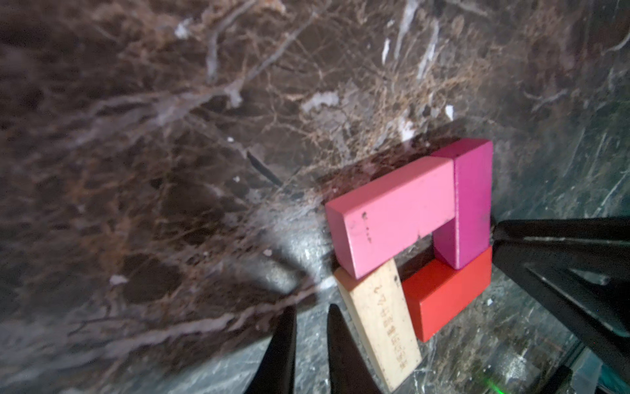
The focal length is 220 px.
Sighting down the gripper, is the tan block near [378, 317] within 2 cm of that line? Return a boolean. False
Sighting down the gripper, is the pink block near [392, 215] within 2 cm of that line? Return a boolean. False
How far past the fingertips, in the pointing direction, is the pink block near [392, 215]? Use cm. Leave out the unit. 1.4
Estimate how far from the lens the tan block near [378, 317] is. Use cm. Leave out the unit. 10.0
